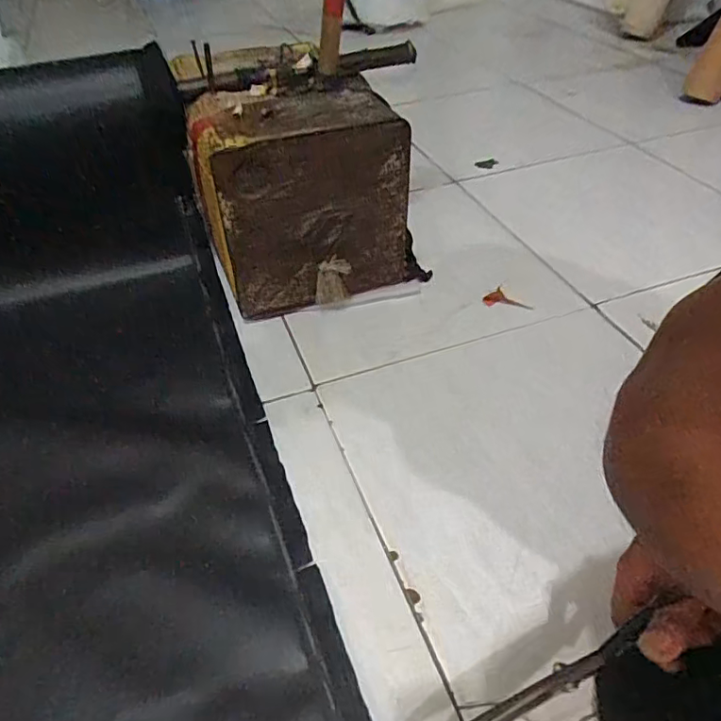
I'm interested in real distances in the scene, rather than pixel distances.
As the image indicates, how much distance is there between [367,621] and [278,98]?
0.582m

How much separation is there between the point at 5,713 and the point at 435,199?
2.895 feet

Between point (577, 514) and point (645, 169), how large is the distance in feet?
3.488

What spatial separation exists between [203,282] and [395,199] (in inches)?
11.46

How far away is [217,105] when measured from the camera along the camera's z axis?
64.1cm

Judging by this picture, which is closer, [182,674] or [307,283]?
[182,674]

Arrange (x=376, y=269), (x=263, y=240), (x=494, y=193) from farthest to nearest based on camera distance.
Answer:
(x=494, y=193) > (x=376, y=269) > (x=263, y=240)

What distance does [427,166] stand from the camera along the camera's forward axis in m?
1.275

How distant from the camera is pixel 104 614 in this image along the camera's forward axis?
0.466 meters

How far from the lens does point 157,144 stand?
0.683 m

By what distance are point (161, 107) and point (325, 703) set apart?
61.4 cm

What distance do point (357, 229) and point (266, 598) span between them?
1.462ft

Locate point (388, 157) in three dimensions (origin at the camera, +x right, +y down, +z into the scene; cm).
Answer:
(3.3, -24.0, 66.3)

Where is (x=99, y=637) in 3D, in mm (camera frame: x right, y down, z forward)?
(-211, 224, 453)

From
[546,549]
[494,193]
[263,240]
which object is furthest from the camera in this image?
[494,193]

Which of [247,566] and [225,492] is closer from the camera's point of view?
[247,566]

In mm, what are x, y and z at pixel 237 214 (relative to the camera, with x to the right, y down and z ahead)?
(-140, -166, 638)

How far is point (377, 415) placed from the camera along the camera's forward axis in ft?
2.062

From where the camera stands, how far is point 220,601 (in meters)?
0.482

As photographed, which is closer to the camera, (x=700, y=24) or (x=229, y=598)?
(x=229, y=598)

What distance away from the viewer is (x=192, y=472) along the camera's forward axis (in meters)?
0.565

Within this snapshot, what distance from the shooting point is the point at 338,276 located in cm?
74.0

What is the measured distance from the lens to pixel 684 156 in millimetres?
1309
